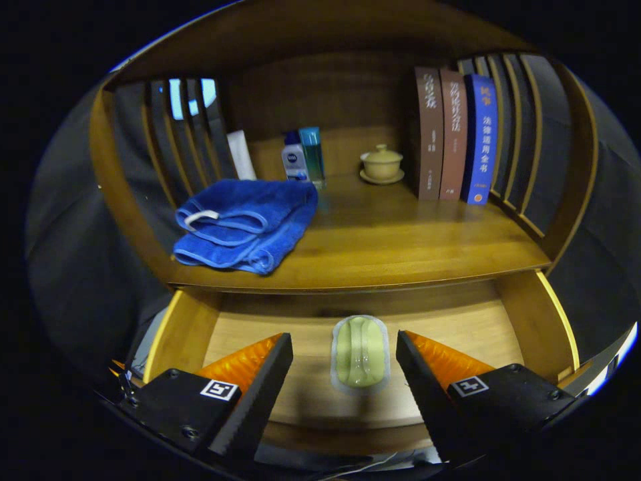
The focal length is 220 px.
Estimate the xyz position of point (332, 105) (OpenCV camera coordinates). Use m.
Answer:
(0.014, -0.317, 0.365)

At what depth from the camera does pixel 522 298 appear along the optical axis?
7.53 inches

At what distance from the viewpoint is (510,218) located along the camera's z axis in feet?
0.80

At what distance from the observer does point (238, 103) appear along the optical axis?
1.212ft

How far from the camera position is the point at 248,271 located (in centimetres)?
24.6

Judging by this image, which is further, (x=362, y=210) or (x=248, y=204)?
(x=362, y=210)

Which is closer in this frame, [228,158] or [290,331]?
[290,331]

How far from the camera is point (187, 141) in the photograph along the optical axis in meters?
0.29

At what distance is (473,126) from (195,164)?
0.45 meters

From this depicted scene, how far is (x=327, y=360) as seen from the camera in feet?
0.80

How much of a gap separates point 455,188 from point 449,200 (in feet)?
0.09

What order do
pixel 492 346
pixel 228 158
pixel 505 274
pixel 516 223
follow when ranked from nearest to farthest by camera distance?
pixel 505 274
pixel 492 346
pixel 516 223
pixel 228 158

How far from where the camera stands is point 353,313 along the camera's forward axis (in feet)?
0.98

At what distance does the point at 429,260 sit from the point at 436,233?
5.9 centimetres

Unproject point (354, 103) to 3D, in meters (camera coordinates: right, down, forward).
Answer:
(0.058, -0.319, 0.357)

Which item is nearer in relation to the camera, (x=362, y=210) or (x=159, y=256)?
(x=159, y=256)

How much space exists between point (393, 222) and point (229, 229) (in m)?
0.21

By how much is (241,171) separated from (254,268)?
274 mm

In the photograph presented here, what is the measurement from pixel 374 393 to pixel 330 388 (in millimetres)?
56

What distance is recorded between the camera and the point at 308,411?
0.617 ft

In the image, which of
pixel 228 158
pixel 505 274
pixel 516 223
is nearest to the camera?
pixel 505 274

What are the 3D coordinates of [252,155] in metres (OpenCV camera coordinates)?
(-0.164, -0.227, 0.459)

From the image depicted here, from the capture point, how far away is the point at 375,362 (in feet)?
0.70
